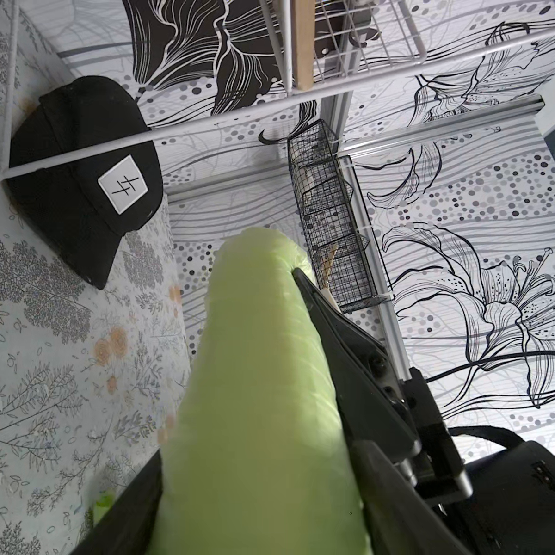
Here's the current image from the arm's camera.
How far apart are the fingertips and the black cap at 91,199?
340 millimeters
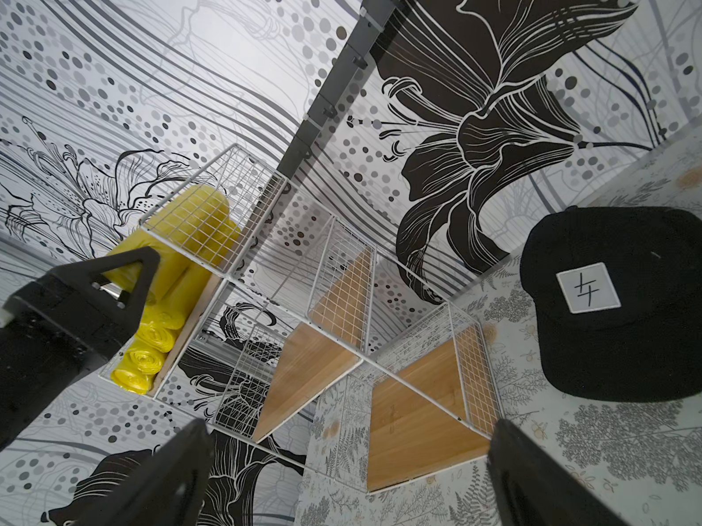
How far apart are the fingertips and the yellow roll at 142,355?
381 millimeters
